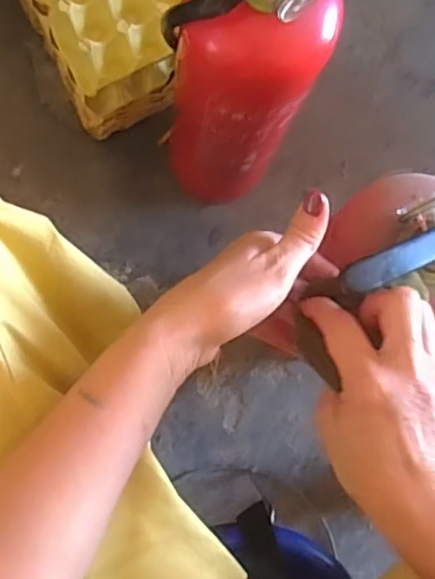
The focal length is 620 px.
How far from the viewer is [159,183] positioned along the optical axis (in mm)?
860

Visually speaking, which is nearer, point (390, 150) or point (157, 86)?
point (157, 86)

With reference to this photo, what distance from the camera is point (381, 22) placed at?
90.3 centimetres

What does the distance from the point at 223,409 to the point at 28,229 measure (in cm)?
50.4

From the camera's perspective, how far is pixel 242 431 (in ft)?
2.684

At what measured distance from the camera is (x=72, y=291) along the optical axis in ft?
1.358

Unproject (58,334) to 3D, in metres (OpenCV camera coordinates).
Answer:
(-0.099, 0.028, 0.380)

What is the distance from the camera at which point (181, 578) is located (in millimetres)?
431

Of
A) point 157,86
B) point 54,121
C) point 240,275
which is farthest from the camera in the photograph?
point 54,121

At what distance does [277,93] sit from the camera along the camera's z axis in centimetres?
53.2

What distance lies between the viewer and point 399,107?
0.887m

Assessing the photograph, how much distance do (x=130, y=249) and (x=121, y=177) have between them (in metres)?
0.102

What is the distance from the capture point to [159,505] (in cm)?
42.6

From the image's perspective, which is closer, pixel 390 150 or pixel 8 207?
pixel 8 207

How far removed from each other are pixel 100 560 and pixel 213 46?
387mm

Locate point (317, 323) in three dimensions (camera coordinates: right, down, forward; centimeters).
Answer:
(6.3, 2.2, 39.7)

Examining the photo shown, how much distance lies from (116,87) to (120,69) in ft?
0.174

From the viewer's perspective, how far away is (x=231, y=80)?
0.522 m

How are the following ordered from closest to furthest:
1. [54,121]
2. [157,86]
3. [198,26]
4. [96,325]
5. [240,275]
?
[240,275]
[96,325]
[198,26]
[157,86]
[54,121]

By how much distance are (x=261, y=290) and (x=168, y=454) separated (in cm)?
50.6

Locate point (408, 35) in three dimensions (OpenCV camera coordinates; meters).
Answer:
(0.270, -0.361, 0.902)

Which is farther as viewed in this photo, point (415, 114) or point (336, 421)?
point (415, 114)

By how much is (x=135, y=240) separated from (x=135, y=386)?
51.8 centimetres
